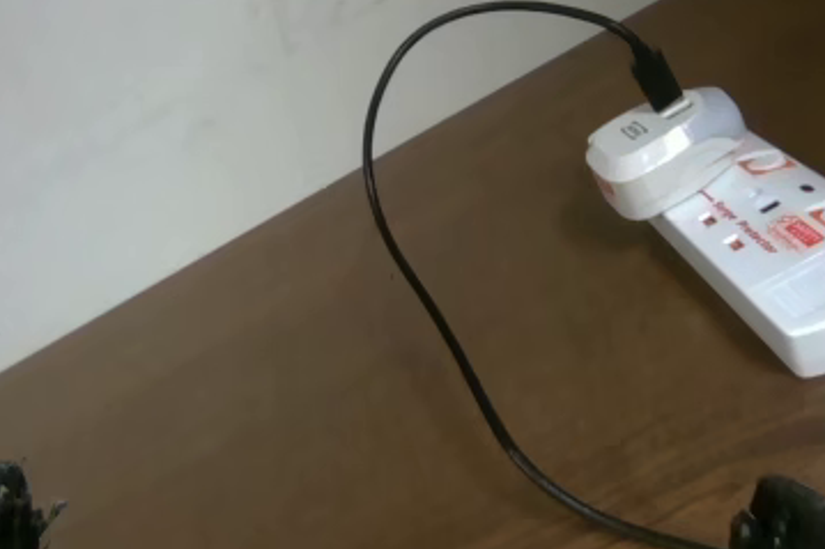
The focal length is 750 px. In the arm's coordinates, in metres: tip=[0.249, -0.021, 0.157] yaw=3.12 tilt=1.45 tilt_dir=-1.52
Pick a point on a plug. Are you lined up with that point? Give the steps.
Plug: pixel (653, 63)
Going straight down, the gripper lands: below the image
Error right in the image ≈ 0.087 m
Error up in the image ≈ 0.278 m
Image right, in the arm's axes = (cos(yaw), sin(yaw)) = (cos(3.12), sin(3.12)) = (-1.000, 0.022)
Image up, in the arm's axes = (-sin(yaw), cos(yaw)) = (-0.022, -1.000)
Move = error right * image right + error up * image up = 0.087 * (-1.000, 0.022) + 0.278 * (-0.022, -1.000) = (-0.093, -0.276) m
New position = tip + move = (0.249, -0.021) + (-0.093, -0.276) = (0.156, -0.297) m
Distance to move = sqrt((-0.093)^2 + (-0.276)^2) = 0.291 m
Lined up (within 0.02 m)? 0.291 >= 0.02, so no
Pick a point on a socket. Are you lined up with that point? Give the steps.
Socket: pixel (796, 244)
Going straight down, the gripper lands: below the image
Error right in the image ≈ 0.102 m
Error up in the image ≈ 0.192 m
Image right, in the arm's axes = (cos(yaw), sin(yaw)) = (cos(3.12), sin(3.12)) = (-1.000, 0.022)
Image up, in the arm's axes = (-sin(yaw), cos(yaw)) = (-0.022, -1.000)
Move = error right * image right + error up * image up = 0.102 * (-1.000, 0.022) + 0.192 * (-0.022, -1.000) = (-0.106, -0.190) m
New position = tip + move = (0.249, -0.021) + (-0.106, -0.190) = (0.143, -0.211) m
Distance to move = sqrt((-0.106)^2 + (-0.190)^2) = 0.218 m
Lined up (within 0.02 m)? 0.218 >= 0.02, so no
